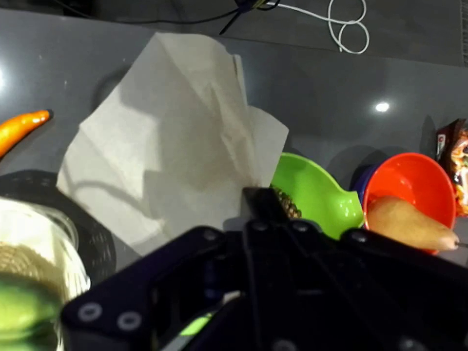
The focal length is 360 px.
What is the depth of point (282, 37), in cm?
144.5
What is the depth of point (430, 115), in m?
0.521
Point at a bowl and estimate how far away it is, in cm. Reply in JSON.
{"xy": [409, 178], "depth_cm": 48.4}
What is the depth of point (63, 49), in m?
0.381
